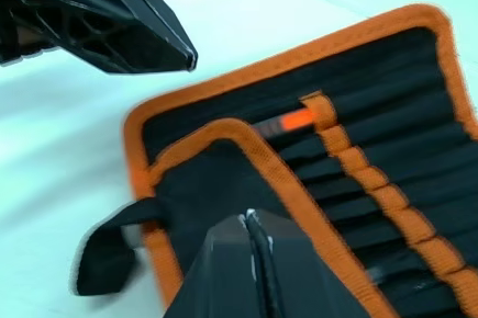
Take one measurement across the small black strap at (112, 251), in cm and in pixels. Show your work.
Real span ~ 4.8 cm
Edge pixels: (84, 295), (148, 197)
Apparent span = sqrt((148 - 84)**2 + (295 - 197)**2) = 117 px
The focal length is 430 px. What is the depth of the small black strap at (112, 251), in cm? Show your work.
Distance from the camera = focal length * real span / apparent span = 430 * 4.8 / 117 = 17.6 cm
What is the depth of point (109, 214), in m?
0.194
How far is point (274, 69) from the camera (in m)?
0.209
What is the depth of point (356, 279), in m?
0.141
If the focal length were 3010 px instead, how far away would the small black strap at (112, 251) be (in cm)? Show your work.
Distance from the camera = focal length * real span / apparent span = 3010 * 4.8 / 117 = 123.5 cm
